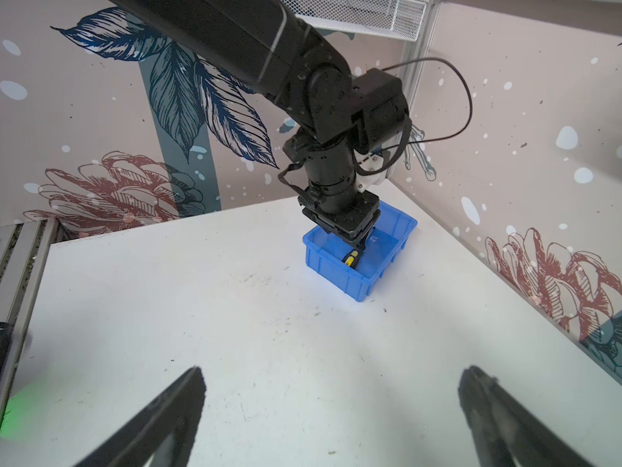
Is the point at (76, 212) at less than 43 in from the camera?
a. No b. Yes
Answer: b. Yes
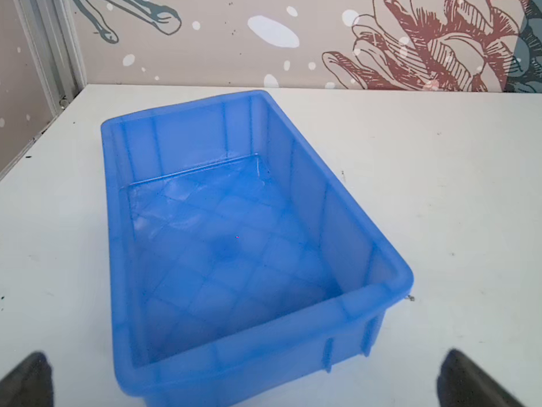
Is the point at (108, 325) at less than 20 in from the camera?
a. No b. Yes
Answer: b. Yes
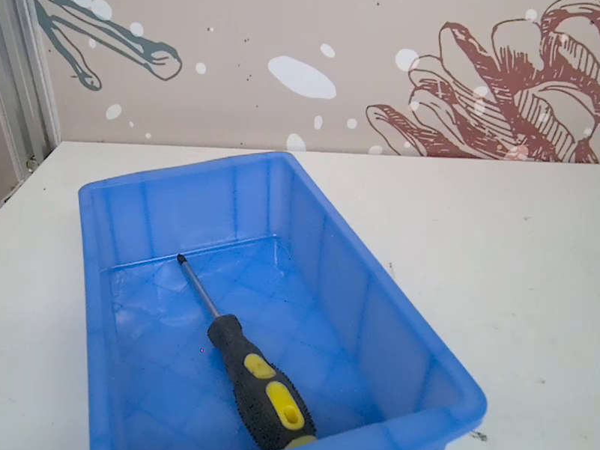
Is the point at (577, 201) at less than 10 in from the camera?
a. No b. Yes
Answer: a. No
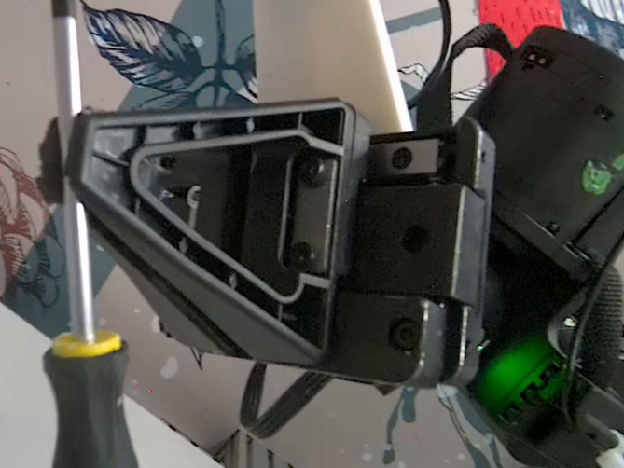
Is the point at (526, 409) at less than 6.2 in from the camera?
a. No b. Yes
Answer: a. No
